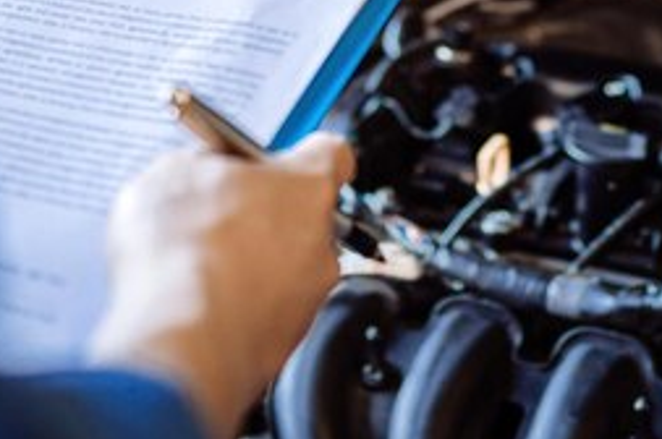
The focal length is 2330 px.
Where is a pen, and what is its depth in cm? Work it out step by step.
Position in the image: (255, 152)
Endpoints: (171, 92), (378, 254)
Apparent span = √((378 - 171)² + (254 - 92)²) = 263 px
Real span ≈ 11.1 cm
Depth = focal length · real span / apparent span = 2330 · 11.1 / 263 = 98.3 cm
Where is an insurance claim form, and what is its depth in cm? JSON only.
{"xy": [121, 37], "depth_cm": 107.5}
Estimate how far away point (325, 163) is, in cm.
98.8
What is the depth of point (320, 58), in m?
1.043
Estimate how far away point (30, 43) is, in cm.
107.9
